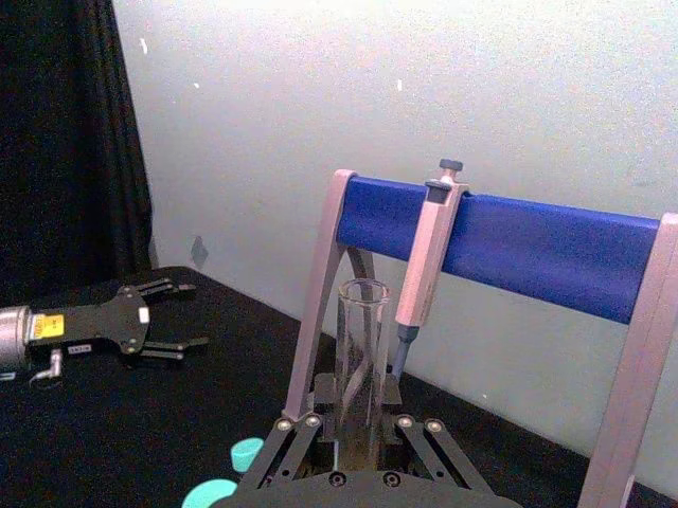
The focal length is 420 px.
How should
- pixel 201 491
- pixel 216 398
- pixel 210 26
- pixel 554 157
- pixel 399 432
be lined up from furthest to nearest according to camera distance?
pixel 210 26 → pixel 216 398 → pixel 554 157 → pixel 201 491 → pixel 399 432

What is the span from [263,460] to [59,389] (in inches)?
20.12

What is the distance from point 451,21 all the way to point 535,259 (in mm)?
269

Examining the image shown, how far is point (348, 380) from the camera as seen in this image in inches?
5.26

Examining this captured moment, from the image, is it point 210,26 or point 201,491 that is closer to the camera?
point 201,491

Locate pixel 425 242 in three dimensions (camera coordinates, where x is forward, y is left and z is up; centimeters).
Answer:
(32.4, -6.9, 0.9)

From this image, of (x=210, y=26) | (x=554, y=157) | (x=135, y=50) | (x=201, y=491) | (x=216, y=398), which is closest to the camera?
(x=201, y=491)

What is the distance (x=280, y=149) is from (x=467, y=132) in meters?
0.305

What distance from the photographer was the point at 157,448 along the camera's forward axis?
0.421 metres

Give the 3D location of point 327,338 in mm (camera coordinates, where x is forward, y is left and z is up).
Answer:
(639, 13, -128)

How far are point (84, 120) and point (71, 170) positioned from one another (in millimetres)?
112

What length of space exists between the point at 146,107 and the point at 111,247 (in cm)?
33.1

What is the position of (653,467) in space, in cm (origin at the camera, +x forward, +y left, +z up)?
(38.5, -29.5, -19.8)

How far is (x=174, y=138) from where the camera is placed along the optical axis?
836 millimetres

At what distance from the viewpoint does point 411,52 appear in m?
0.455

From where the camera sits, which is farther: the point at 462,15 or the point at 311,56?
the point at 311,56

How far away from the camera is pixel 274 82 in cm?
61.2

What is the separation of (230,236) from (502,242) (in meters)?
0.578

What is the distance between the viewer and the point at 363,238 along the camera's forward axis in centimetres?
40.3

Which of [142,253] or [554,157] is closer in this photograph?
[554,157]

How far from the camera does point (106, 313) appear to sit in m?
0.395

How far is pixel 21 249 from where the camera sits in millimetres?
853

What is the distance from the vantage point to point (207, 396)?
50.1 centimetres
